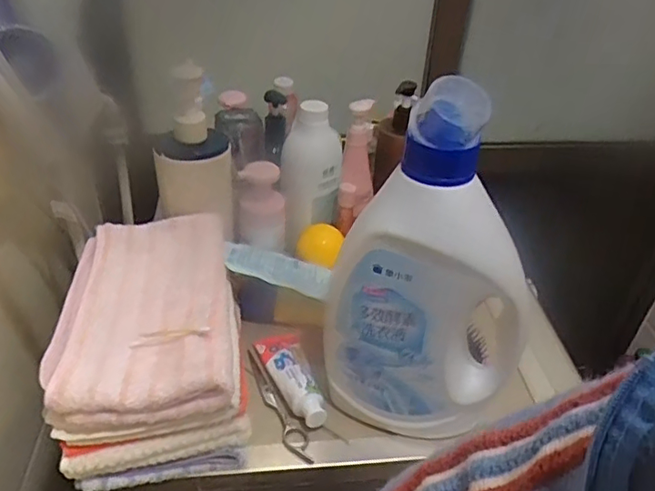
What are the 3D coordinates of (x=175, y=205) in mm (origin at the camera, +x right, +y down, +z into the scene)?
(-178, -47, 655)

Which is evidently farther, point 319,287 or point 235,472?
point 319,287

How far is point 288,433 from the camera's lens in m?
0.568

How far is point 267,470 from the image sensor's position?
0.536 metres

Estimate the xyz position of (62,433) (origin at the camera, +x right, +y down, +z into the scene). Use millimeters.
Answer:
(-225, 160, 476)

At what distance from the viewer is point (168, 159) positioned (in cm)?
62.1

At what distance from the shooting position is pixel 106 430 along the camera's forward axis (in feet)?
1.550

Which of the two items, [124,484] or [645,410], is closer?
[645,410]

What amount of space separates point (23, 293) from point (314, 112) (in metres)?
0.481

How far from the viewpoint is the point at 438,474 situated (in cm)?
30.5

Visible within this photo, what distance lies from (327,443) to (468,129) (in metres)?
0.329

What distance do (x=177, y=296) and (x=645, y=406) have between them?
44.8cm

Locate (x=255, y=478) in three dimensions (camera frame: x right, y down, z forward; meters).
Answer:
(-0.069, 0.223, 0.536)

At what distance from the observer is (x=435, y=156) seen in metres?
0.427

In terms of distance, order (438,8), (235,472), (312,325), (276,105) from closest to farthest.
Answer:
(235,472) → (312,325) → (276,105) → (438,8)

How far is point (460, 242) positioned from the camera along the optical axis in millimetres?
527

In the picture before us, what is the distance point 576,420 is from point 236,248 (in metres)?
0.485

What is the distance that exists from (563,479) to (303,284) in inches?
16.59

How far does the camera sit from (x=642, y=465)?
193 mm

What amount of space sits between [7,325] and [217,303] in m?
0.365

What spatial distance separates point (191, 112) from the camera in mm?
600

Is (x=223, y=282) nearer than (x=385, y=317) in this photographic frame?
No

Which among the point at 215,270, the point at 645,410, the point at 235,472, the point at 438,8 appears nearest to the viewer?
the point at 645,410
